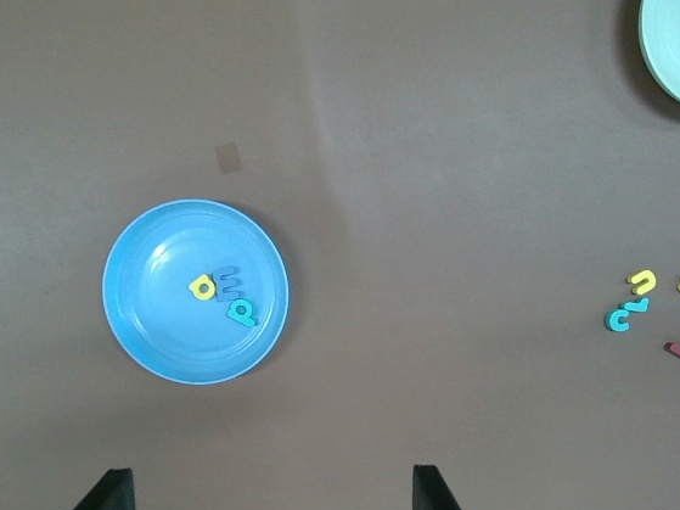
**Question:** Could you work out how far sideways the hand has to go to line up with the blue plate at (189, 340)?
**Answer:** left: 12 centimetres

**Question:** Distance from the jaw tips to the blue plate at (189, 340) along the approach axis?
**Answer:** around 36 centimetres

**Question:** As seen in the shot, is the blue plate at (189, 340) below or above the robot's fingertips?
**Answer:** above

